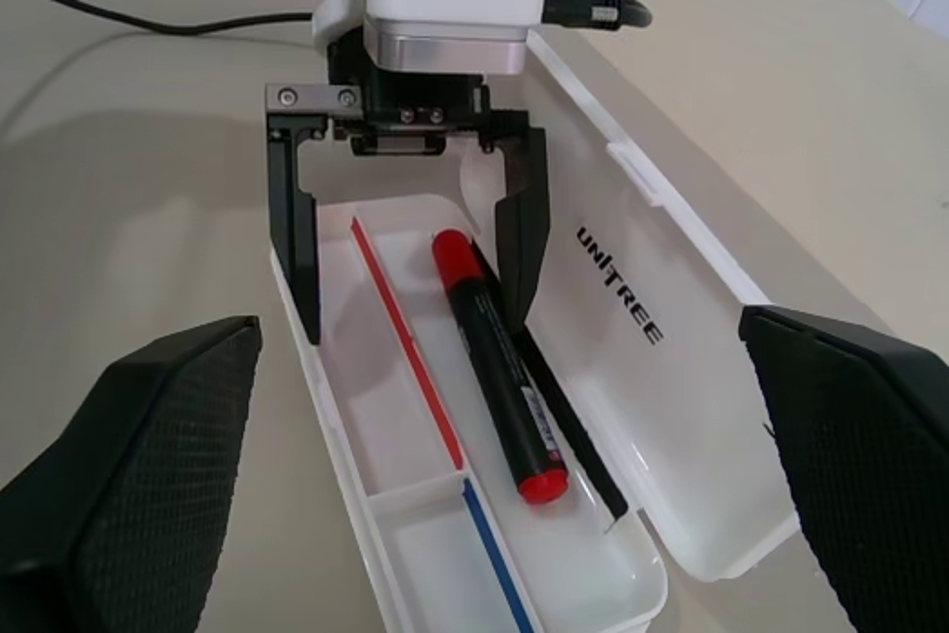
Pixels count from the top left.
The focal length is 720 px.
### For this image, determine the depth of the red marker. Use inches. No need to be exact. Leave out the unit.
11

### More than 1.6 inches wide: is that true of the red marker? Answer yes or no.
No

